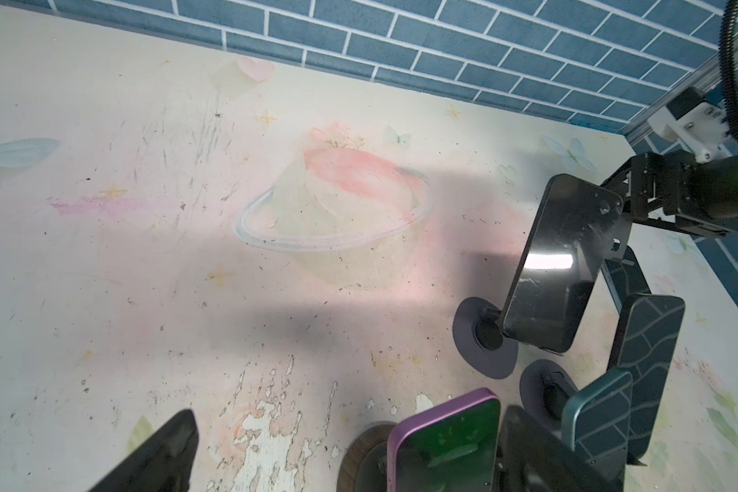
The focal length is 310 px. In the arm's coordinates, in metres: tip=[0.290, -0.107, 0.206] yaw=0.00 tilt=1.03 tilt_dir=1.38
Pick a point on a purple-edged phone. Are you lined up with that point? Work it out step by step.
Purple-edged phone: at (443, 442)
Where the gripper would land, going straight down: (273, 434)
Error right in the image ~ 0.075 m
Error up in the image ~ -0.006 m
Image right, in the arm's axes = (cos(yaw), sin(yaw)) = (cos(0.00), sin(0.00)) = (1.000, 0.000)
Image up, in the arm's axes = (-sin(yaw), cos(yaw)) = (0.000, 1.000)
Move = error right * image right + error up * image up = 0.075 * (1.000, 0.000) + (-0.006) * (0.000, 1.000) = (0.075, -0.006) m
Target = tip + move = (0.290, -0.107) + (0.075, -0.006) = (0.365, -0.113) m
Distance to move = sqrt(0.075**2 + (-0.006)**2) = 0.075 m
Lined up (within 0.02 m)? 0.075 >= 0.02, so no
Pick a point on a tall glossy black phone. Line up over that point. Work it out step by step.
Tall glossy black phone: at (557, 265)
Where the gripper would land, going straight down: (273, 434)
Error right in the image ~ 0.229 m
Error up in the image ~ 0.120 m
Image right, in the arm's axes = (cos(yaw), sin(yaw)) = (cos(0.00), sin(0.00)) = (1.000, 0.000)
Image up, in the arm's axes = (-sin(yaw), cos(yaw)) = (0.000, 1.000)
Move = error right * image right + error up * image up = 0.229 * (1.000, 0.000) + 0.120 * (0.000, 1.000) = (0.229, 0.120) m
Target = tip + move = (0.290, -0.107) + (0.229, 0.120) = (0.519, 0.013) m
Distance to move = sqrt(0.229**2 + 0.120**2) = 0.259 m
Lined up to begin with (within 0.02 m)? 0.259 >= 0.02, so no
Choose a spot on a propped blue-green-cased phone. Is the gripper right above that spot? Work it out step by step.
Propped blue-green-cased phone: at (600, 417)
Where the gripper would land, going straight down: (273, 434)
Error right in the image ~ 0.195 m
Error up in the image ~ 0.005 m
Image right, in the arm's axes = (cos(yaw), sin(yaw)) = (cos(0.00), sin(0.00)) = (1.000, 0.000)
Image up, in the arm's axes = (-sin(yaw), cos(yaw)) = (0.000, 1.000)
Move = error right * image right + error up * image up = 0.195 * (1.000, 0.000) + 0.005 * (0.000, 1.000) = (0.195, 0.005) m
Target = tip + move = (0.290, -0.107) + (0.195, 0.005) = (0.485, -0.102) m
Distance to move = sqrt(0.195**2 + 0.005**2) = 0.195 m
Lined up (within 0.02 m)? 0.195 >= 0.02, so no
